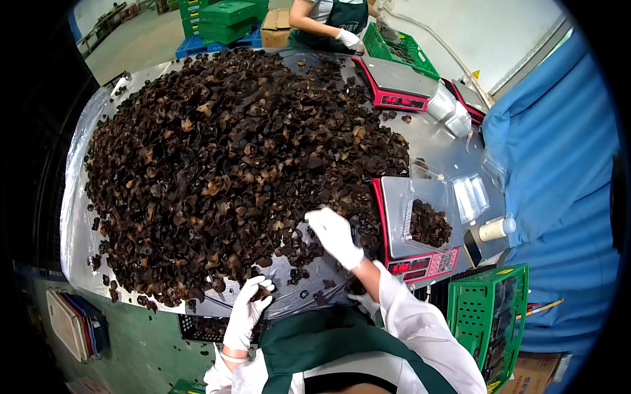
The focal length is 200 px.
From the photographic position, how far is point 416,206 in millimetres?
489

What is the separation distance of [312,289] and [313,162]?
0.342 m

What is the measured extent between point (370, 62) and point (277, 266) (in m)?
0.880

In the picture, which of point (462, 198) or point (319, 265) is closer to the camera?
point (319, 265)

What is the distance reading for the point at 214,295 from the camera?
455mm

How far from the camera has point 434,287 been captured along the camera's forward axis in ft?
2.259

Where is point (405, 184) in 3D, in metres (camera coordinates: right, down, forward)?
(0.249, -0.048, 0.530)

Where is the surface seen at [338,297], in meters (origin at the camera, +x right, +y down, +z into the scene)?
(0.061, 0.264, 0.513)

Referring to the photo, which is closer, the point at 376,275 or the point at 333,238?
the point at 376,275

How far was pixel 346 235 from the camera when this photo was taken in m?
0.430

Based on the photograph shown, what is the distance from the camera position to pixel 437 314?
0.972ft

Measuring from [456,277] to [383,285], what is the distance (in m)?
0.491

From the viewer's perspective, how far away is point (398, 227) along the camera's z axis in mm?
492

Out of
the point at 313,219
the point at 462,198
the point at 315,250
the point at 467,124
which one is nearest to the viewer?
the point at 313,219

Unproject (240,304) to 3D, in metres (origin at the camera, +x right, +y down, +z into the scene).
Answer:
(-0.172, 0.231, 0.393)

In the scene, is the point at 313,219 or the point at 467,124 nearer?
the point at 313,219

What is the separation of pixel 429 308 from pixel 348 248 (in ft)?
0.709

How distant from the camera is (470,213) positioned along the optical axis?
0.660 m

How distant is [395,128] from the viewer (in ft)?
2.426

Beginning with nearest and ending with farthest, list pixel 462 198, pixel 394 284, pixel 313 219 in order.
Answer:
pixel 394 284
pixel 313 219
pixel 462 198

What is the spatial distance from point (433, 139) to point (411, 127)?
137mm

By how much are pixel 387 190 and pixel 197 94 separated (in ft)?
1.833

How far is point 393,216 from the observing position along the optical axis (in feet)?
1.641
